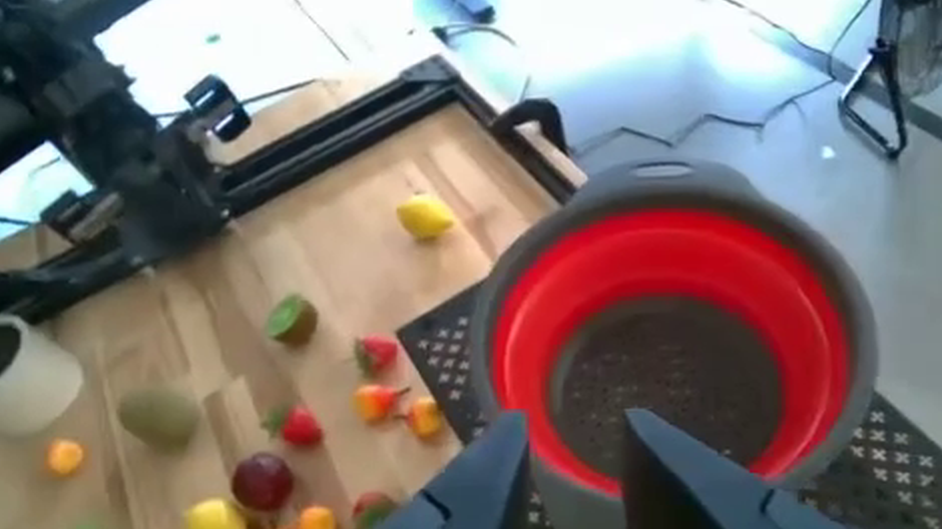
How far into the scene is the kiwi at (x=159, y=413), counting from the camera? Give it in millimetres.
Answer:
It's 575 millimetres away.
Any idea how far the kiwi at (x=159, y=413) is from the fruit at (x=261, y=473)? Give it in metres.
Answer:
Just about 0.131 metres.
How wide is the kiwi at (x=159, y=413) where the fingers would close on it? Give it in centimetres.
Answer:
Approximately 6.6 centimetres.
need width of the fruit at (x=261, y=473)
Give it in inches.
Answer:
Something like 1.8 inches.
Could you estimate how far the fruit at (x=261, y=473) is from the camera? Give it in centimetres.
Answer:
It's roughly 52.3 centimetres from the lens.
